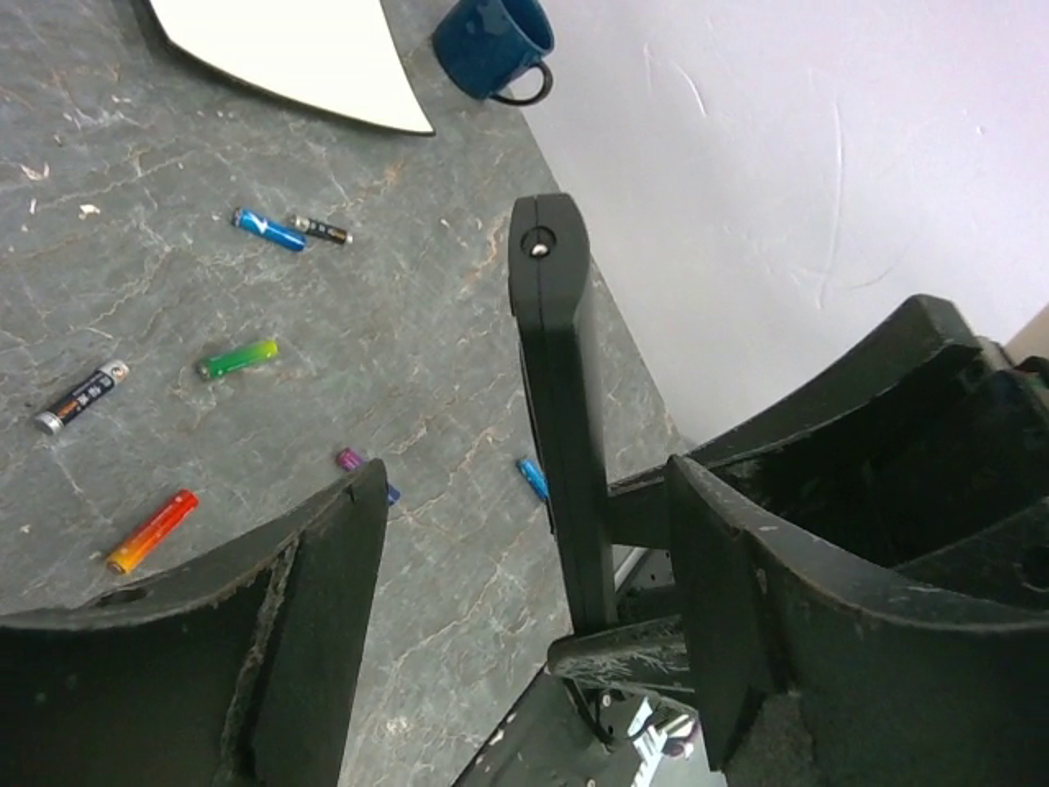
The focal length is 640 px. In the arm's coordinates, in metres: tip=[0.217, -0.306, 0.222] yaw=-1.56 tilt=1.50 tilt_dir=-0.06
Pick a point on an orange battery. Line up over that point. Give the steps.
Orange battery: at (176, 509)
Spot straight below the gripper: (151, 636)
Gap right in the image ≈ -0.010 m (as if seen from straight overhead; perspective puts the point's pixel right of the landing spot)
Gap up in the image ≈ 0.050 m
Image right, in the arm's axes = (cos(yaw), sin(yaw)) = (cos(-1.56), sin(-1.56)) = (0.011, -1.000)
Image up, in the arm's axes = (-sin(yaw), cos(yaw)) = (1.000, 0.011)
Move = gap right * image right + gap up * image up = -0.010 * (0.011, -1.000) + 0.050 * (1.000, 0.011) = (0.050, 0.011) m
Target = tip + move = (0.217, -0.306) + (0.050, 0.011) = (0.267, -0.295) m
Length of the move = sqrt(0.050^2 + 0.011^2) = 0.051 m
Lined up before the move (within 0.02 m)? 0.051 >= 0.02, so no
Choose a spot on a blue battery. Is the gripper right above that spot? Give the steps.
Blue battery: at (246, 220)
Spot straight below the gripper: (151, 636)
Gap right in the image ≈ -0.027 m (as if seen from straight overhead; perspective puts the point's pixel right of the landing spot)
Gap up in the image ≈ 0.222 m
Image right, in the arm's axes = (cos(yaw), sin(yaw)) = (cos(-1.56), sin(-1.56)) = (0.011, -1.000)
Image up, in the arm's axes = (-sin(yaw), cos(yaw)) = (1.000, 0.011)
Move = gap right * image right + gap up * image up = -0.027 * (0.011, -1.000) + 0.222 * (1.000, 0.011) = (0.222, 0.029) m
Target = tip + move = (0.217, -0.306) + (0.222, 0.029) = (0.439, -0.277) m
Length of the move = sqrt(0.222^2 + 0.029^2) = 0.224 m
Lined up (within 0.02 m)? 0.224 >= 0.02, so no
